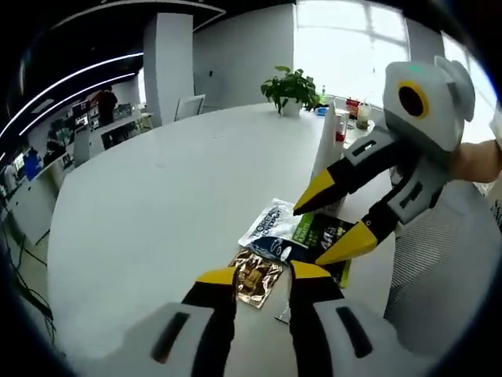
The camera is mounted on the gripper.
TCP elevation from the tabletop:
8.0 cm.
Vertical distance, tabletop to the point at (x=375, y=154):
15.2 cm.
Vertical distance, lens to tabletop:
19.4 cm.
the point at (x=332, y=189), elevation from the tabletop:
11.7 cm.
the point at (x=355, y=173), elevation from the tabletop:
13.3 cm.
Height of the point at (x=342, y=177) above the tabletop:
12.7 cm.
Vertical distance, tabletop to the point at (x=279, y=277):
0.0 cm.
